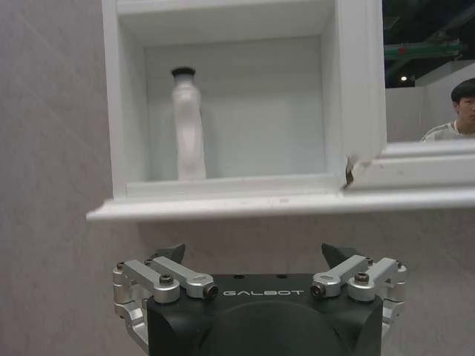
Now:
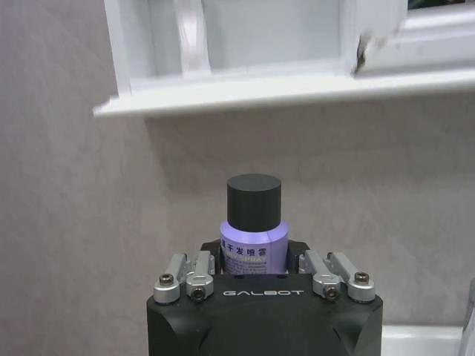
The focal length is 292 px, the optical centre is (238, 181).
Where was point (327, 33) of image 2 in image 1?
[313, 141]
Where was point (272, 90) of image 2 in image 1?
[267, 202]
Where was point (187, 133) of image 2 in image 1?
[177, 226]
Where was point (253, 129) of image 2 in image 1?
[243, 225]
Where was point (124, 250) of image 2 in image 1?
[97, 349]
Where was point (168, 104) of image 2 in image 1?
[165, 212]
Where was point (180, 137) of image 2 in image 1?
[169, 230]
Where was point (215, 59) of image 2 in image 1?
[209, 157]
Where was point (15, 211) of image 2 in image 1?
out of view
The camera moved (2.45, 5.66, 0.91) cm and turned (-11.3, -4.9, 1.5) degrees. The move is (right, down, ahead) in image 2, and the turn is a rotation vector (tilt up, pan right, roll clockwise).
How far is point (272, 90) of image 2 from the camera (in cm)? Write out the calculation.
Match in image 1: (267, 202)
Lens distortion: small
With the camera's turn undone = (267, 202) rotated by (11.3, 4.9, -1.5) degrees = (293, 143)
Parallax in y = 143 - 90 = 53 px
Pixels from centre = 143 - 181 = -38 px
Depth = (focal length · move down - pixels from centre · move ahead) / parallax = (292 · 5.66 - (-38) · 0.91) / 53 = (1652.72 - (-34.58)) / 53 = 1687.3 / 53 = 31.8 cm
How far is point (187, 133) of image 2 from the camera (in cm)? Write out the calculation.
Match in image 1: (177, 226)
Lens distortion: small
With the camera's turn undone = (177, 226) rotated by (11.3, 4.9, -1.5) degrees = (204, 169)
Parallax in y = 169 - 133 = 36 px
Pixels from centre = 169 - 181 = -12 px
Depth = (focal length · move down - pixels from centre · move ahead) / parallax = (292 · 5.66 - (-12) · 0.91) / 36 = (1652.72 - (-10.92)) / 36 = 1663.64 / 36 = 46.2 cm
